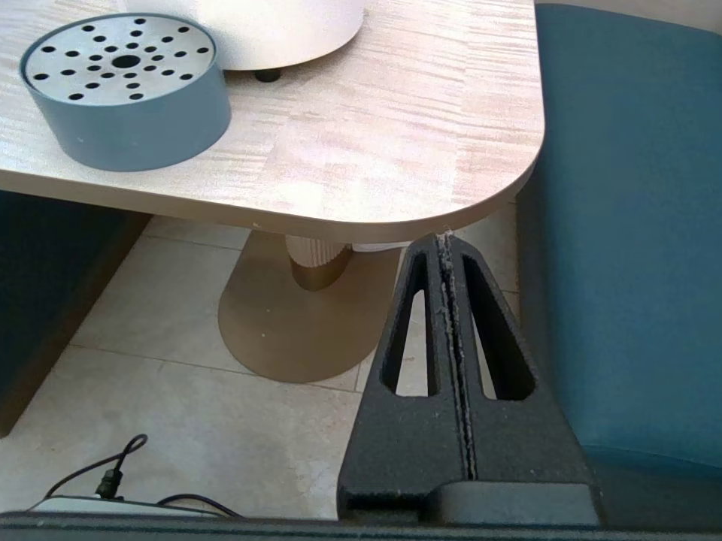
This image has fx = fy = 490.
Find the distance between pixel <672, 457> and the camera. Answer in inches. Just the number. 20.7
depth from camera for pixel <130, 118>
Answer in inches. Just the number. 12.1
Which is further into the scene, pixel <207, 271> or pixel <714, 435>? pixel <207, 271>
